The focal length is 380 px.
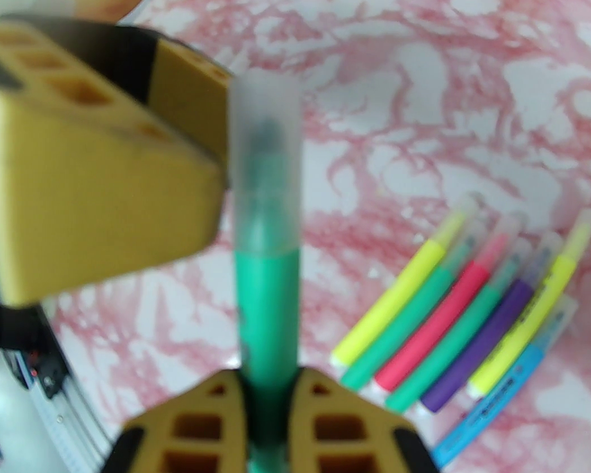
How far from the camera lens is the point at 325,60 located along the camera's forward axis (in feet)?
0.984

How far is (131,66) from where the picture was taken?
113mm

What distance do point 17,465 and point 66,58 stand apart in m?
0.684

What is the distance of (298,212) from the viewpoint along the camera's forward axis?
2.95 inches

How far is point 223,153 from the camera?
11.5 centimetres

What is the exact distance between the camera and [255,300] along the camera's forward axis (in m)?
0.078

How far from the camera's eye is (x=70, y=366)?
0.358 metres

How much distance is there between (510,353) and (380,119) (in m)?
0.185

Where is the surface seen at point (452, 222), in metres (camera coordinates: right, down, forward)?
(0.097, -0.007, 0.218)

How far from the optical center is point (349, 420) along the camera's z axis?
7.2 centimetres

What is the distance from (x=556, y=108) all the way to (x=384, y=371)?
212 mm

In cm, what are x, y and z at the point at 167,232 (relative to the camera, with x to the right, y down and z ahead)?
(-2.0, 0.0, 5.6)

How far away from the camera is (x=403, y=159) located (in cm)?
24.9

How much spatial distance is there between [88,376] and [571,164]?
473 millimetres

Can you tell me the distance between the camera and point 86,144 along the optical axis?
0.143ft

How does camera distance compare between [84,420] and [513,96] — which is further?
[84,420]

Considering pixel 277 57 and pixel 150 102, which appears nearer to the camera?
pixel 150 102

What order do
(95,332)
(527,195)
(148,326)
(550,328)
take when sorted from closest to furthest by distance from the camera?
(550,328) → (527,195) → (148,326) → (95,332)

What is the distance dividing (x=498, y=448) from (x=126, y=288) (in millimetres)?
343

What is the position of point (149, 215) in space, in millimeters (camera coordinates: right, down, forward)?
(-22, -3, 53)

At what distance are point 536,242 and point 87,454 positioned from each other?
468 mm

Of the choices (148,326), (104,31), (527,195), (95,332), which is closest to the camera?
(104,31)

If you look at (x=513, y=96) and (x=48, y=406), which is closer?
(x=513, y=96)
